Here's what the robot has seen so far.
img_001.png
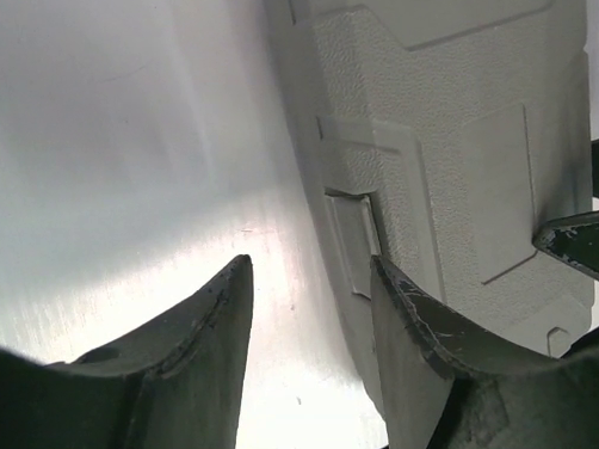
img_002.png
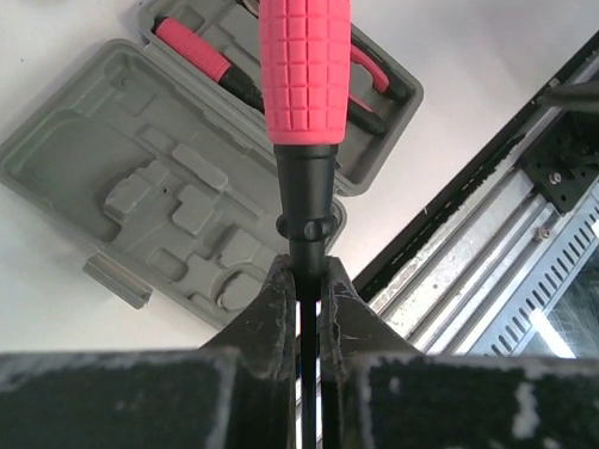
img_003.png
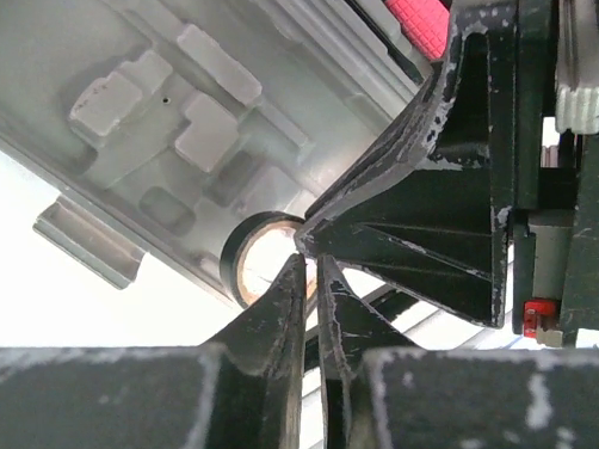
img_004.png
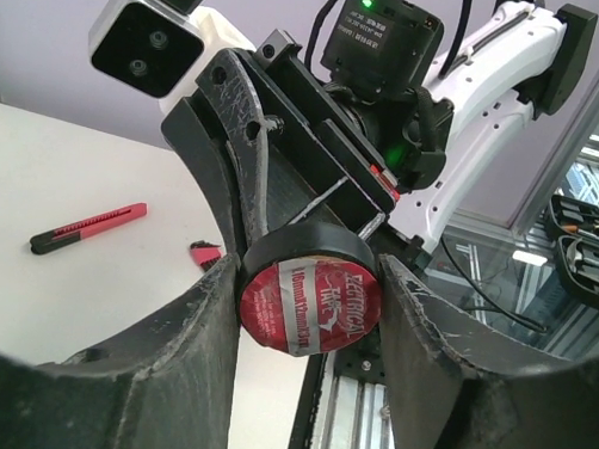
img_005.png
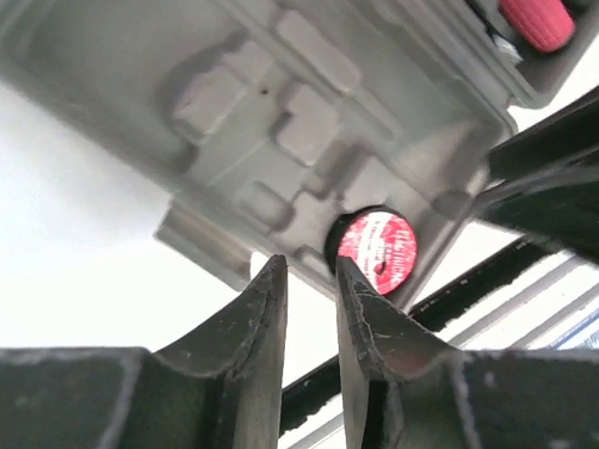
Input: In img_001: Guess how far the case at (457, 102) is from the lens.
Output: Around 0.144 meters.
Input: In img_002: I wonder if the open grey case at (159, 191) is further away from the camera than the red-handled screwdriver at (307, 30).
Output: Yes.
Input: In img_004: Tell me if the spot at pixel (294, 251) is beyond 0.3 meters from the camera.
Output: No.
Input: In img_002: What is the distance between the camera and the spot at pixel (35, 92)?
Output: Around 0.304 meters.
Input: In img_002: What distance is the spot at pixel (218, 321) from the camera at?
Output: Around 0.303 meters.
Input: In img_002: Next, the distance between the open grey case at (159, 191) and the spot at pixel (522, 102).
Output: Around 0.354 meters.
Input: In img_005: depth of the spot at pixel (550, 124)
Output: Around 0.161 meters.
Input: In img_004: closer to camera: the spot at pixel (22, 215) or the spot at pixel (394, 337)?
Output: The spot at pixel (394, 337).
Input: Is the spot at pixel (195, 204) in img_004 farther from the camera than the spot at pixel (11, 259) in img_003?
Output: Yes.
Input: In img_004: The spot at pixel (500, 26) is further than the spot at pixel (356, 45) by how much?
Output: Around 0.156 meters.
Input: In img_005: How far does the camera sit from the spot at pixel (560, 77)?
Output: Around 0.221 meters.
